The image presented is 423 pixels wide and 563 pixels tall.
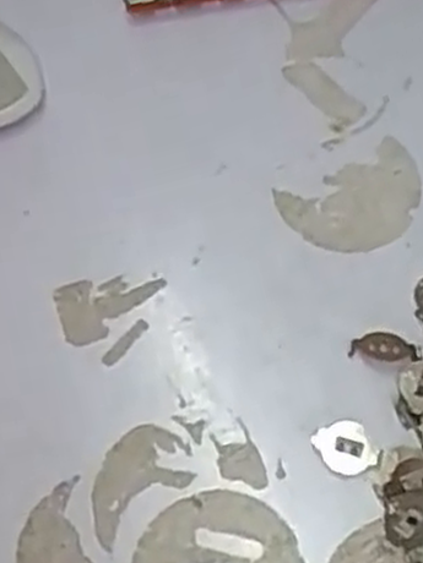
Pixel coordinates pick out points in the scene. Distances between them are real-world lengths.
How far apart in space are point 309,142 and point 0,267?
0.12m

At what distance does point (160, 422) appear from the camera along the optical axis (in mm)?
324

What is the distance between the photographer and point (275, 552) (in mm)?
306

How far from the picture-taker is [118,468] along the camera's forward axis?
1.048 ft

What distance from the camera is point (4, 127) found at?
0.36 meters

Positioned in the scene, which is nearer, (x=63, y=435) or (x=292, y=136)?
(x=63, y=435)

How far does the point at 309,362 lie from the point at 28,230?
11.2 cm

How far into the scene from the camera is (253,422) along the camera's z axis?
322 millimetres

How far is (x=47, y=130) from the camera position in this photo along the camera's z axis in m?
0.36

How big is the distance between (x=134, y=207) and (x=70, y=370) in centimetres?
6.4

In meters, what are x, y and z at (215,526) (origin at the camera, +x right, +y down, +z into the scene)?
(0.001, 0.078, 0.310)

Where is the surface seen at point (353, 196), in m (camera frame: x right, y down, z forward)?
(0.053, -0.032, 0.353)

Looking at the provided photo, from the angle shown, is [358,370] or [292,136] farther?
[292,136]

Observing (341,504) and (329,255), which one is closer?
(341,504)

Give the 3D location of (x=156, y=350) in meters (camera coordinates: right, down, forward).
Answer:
(-0.019, 0.024, 0.333)

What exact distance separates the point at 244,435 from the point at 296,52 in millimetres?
154

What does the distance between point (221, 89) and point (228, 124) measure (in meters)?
0.02

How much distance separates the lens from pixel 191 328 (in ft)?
1.10

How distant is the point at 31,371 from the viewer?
0.33 m

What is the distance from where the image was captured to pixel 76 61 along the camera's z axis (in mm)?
379

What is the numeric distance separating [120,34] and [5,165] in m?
0.07
